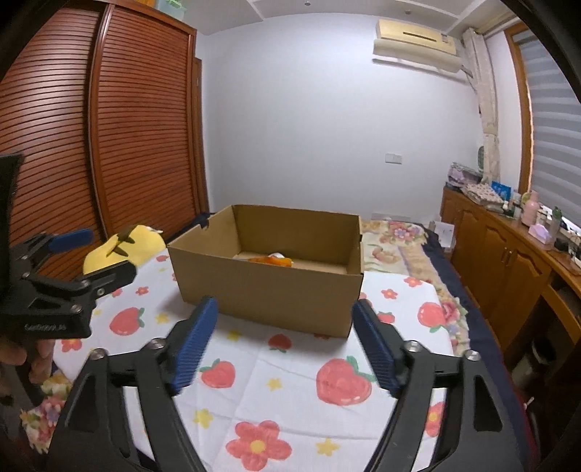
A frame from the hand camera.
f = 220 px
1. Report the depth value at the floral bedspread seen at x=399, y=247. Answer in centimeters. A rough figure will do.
About 114cm.
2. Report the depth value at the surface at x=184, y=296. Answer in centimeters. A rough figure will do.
About 38cm.
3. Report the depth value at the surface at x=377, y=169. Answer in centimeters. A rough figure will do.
About 191cm.
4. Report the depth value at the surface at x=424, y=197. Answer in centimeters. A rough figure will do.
About 190cm.
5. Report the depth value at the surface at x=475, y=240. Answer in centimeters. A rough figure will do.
About 123cm.
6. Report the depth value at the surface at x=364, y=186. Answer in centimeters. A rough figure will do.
About 202cm.
